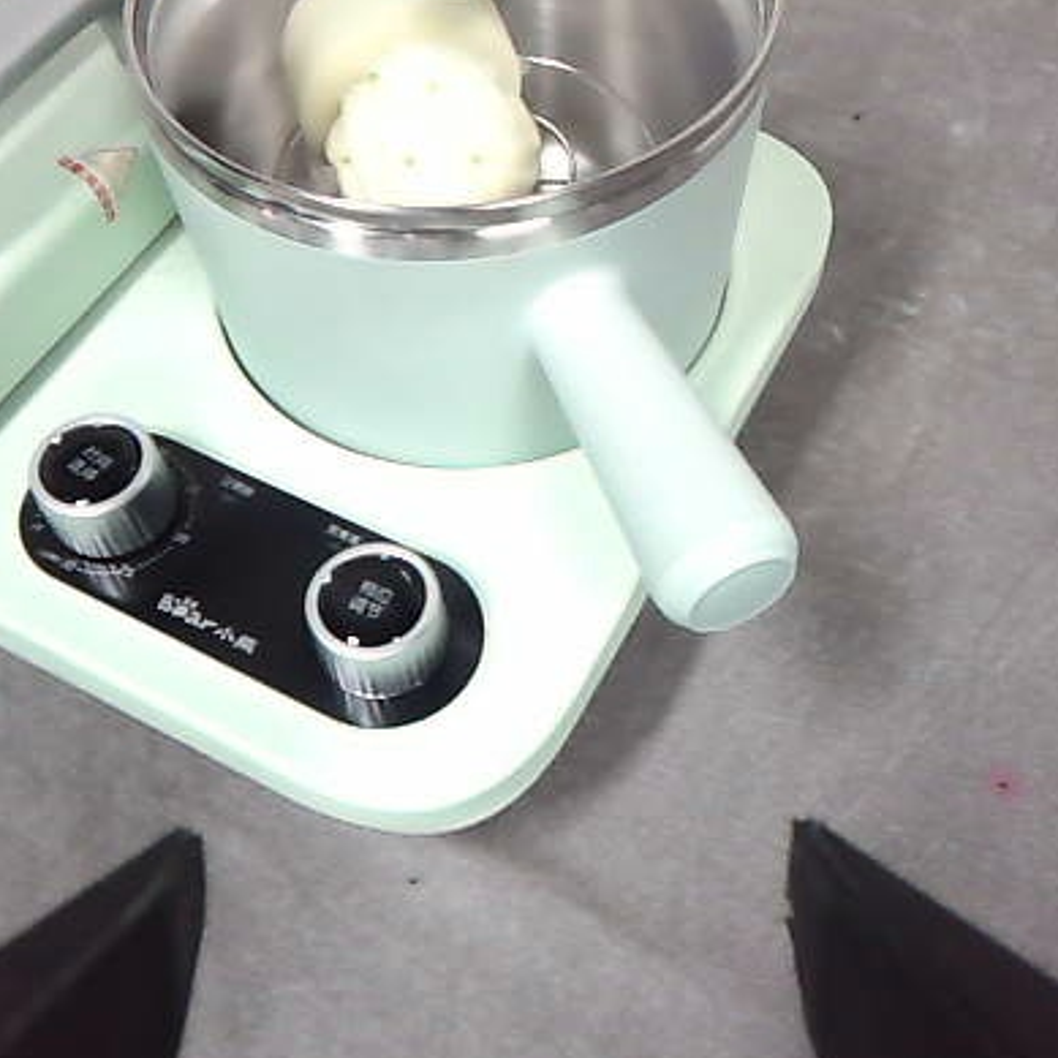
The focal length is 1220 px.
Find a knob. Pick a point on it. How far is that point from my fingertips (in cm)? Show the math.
Where the fingertips would meet: at (499, 866), depth ~ 12.3 cm
Knob: at (373, 602), depth ~ 29.3 cm
Ahead = object depth - fingertip depth = 29.3 - 12.3 = 17.0 cm
Right of the fingertips ~ -2.9 cm
Down from the fingertips ~ -2.2 cm
Total distance = sqrt(ahead**2 + right**2 + down**2) = sqrt(17.0**2 + (-2.9)**2 + (-2.2)**2) = 17.4 cm
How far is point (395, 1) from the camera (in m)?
0.32
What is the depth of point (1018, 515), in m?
0.38
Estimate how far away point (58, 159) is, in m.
0.35
